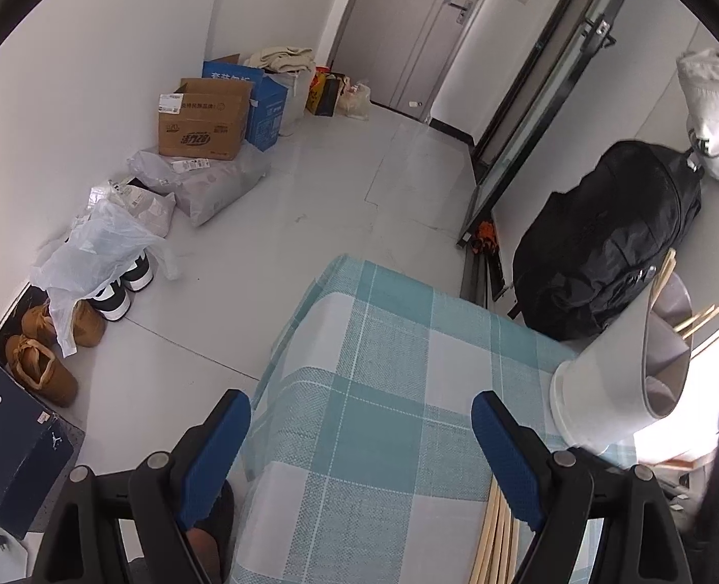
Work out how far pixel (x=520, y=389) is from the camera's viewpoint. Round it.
About 0.26 meters
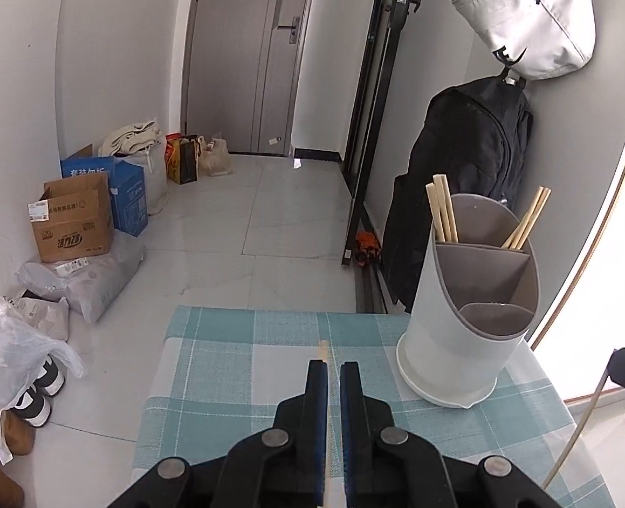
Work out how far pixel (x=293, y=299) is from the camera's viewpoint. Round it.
About 1.02 meters
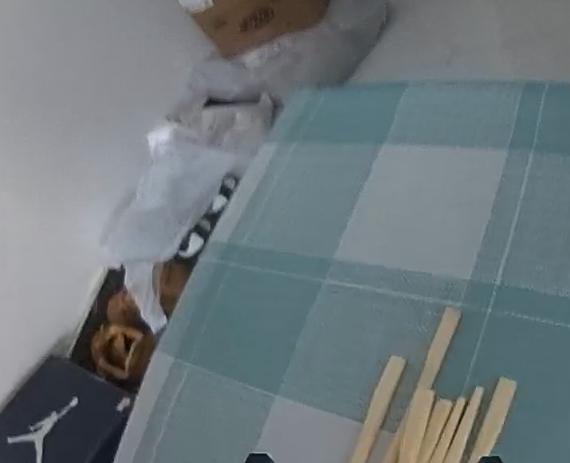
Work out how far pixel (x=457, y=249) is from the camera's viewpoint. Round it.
About 0.19 meters
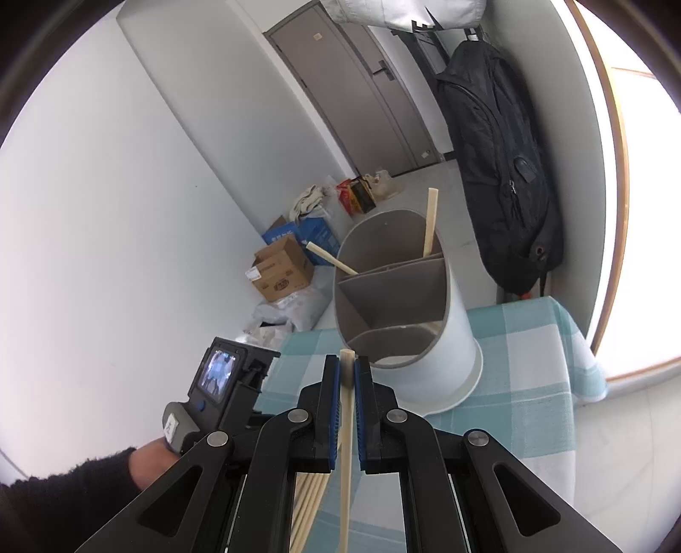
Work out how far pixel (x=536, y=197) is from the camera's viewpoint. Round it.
About 0.30 meters
